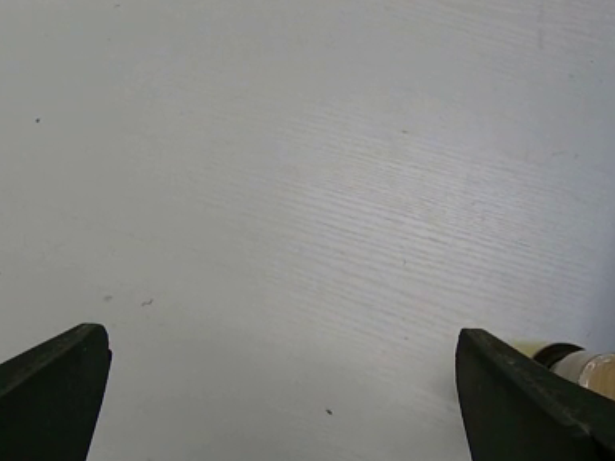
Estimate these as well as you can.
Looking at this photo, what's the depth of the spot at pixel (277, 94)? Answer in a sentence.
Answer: Its depth is about 42.0 centimeters.
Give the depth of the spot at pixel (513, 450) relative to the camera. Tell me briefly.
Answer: 10.4 centimeters from the camera.
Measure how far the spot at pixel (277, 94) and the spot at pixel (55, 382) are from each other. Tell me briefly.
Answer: Estimated: 32.4 centimeters.
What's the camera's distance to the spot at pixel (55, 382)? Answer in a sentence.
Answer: The depth is 11.9 centimeters.
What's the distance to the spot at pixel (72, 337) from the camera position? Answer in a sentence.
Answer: The spot at pixel (72, 337) sits about 13.3 centimeters away.
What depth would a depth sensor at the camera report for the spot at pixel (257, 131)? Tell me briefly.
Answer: Depth: 41.5 centimeters.
